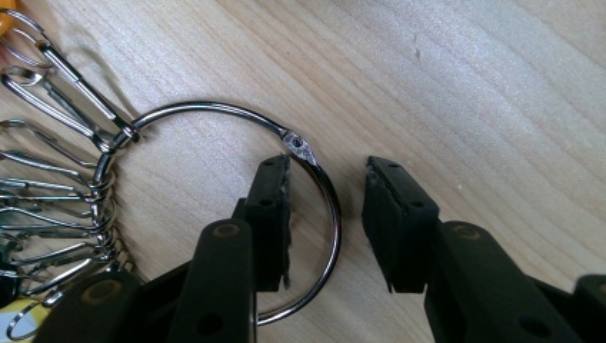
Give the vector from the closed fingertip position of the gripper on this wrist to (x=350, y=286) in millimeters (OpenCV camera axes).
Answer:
(10, 39, 9)

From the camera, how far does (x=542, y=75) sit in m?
0.099

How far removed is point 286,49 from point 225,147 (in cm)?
3.9

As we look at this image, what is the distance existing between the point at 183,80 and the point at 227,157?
3.0 centimetres

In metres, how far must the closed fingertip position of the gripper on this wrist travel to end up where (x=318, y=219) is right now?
0.012

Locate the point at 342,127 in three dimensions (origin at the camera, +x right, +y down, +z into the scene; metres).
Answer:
(0.014, -0.015, 0.106)

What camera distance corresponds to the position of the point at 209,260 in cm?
6.1

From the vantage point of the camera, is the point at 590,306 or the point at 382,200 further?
the point at 382,200

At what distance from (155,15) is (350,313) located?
0.129m

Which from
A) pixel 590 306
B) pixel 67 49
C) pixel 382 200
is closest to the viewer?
pixel 590 306

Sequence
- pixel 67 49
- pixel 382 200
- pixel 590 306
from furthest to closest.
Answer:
pixel 67 49 → pixel 382 200 → pixel 590 306

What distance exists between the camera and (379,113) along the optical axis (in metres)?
0.104

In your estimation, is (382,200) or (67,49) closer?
(382,200)

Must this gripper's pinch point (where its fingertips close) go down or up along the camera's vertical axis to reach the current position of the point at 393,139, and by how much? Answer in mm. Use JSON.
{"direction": "up", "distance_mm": 17}

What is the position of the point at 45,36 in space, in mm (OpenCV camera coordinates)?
(-76, -40, 91)

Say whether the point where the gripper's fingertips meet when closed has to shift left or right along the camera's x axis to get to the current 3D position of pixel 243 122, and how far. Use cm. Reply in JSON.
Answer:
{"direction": "left", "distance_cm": 2.9}

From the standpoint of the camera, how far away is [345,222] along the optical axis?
11.5cm

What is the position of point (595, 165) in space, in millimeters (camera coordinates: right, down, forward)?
(101, -2, 107)

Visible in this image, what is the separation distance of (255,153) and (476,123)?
76mm

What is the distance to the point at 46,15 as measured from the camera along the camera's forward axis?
0.327ft

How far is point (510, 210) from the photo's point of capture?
0.367ft

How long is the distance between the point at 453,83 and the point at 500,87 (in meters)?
0.016

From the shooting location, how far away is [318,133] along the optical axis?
0.107m

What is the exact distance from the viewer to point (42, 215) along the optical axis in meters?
0.110

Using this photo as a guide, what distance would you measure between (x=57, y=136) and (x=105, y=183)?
0.024 meters

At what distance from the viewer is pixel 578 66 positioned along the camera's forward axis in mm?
98
